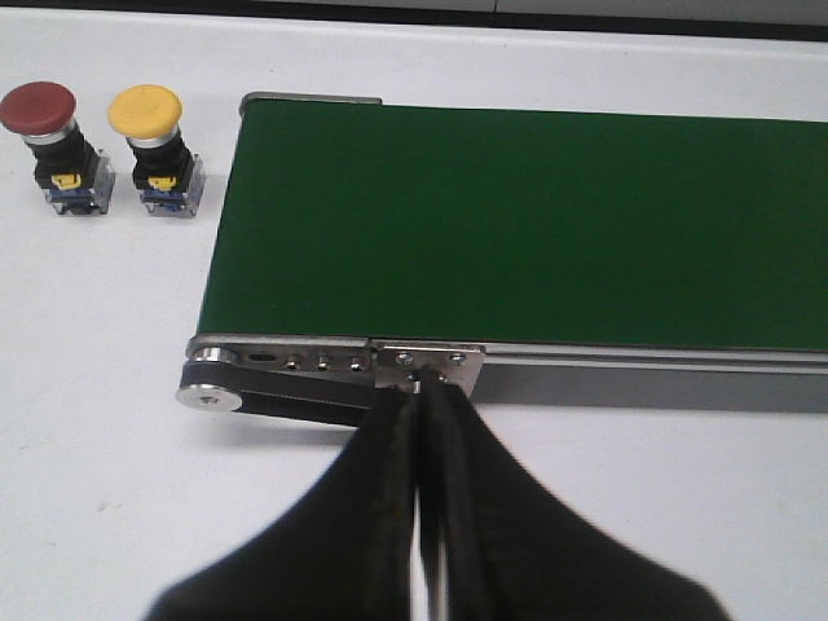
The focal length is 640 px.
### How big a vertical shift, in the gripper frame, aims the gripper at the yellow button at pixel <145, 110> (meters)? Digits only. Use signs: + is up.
0.038

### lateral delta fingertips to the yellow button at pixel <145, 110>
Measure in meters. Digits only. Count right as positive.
-0.141

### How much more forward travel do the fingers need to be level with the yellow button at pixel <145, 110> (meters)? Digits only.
0.260

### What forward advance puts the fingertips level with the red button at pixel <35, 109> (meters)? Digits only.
0.256

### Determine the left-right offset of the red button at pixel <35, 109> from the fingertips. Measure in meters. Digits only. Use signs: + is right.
-0.196

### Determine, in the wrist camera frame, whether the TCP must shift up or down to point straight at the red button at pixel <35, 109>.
up

